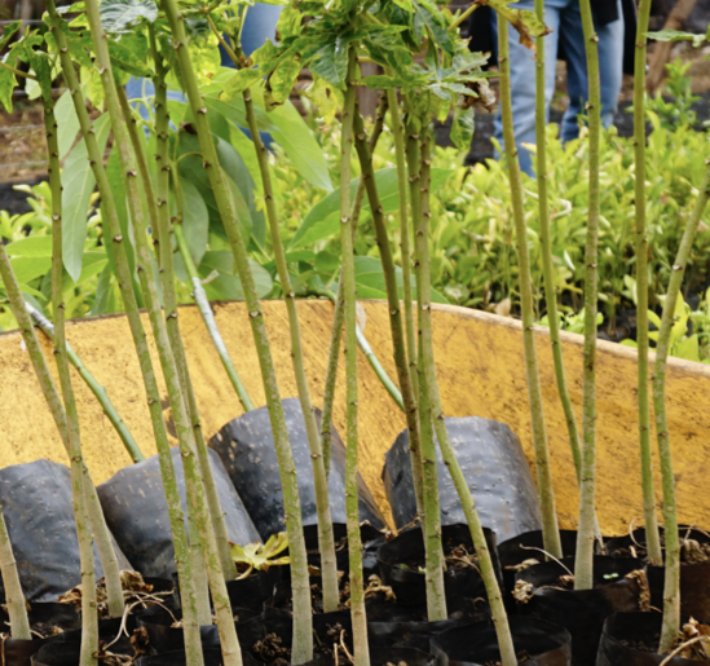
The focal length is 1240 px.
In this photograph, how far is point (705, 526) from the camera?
1388mm

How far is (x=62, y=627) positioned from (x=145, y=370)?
324mm

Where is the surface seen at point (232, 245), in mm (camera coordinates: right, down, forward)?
(-97, -68, 978)

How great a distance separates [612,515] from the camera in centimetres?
152

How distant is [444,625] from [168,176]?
0.46 meters

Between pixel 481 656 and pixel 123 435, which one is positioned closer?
pixel 481 656

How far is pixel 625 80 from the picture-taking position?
241 inches

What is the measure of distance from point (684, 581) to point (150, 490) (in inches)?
24.6

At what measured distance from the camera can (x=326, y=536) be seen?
1065 millimetres

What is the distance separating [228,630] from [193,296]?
0.89m

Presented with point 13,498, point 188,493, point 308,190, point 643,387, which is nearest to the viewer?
point 188,493

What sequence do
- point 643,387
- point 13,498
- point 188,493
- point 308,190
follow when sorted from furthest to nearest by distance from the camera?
point 308,190, point 13,498, point 643,387, point 188,493

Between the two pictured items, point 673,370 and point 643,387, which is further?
point 673,370

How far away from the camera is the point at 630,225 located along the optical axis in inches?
117

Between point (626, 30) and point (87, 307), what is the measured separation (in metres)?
1.89

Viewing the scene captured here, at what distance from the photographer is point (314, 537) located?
130 cm

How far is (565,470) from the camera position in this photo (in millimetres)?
1578

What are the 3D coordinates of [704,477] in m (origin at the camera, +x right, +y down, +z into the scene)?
(0.40, 0.17, 1.40)

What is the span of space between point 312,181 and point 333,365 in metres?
0.64

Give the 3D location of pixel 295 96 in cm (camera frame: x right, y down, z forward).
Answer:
(-16, -63, 335)

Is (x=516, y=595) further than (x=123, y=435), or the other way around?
(x=123, y=435)

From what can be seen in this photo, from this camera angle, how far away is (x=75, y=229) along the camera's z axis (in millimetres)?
1527

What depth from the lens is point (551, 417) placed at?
1.59 m
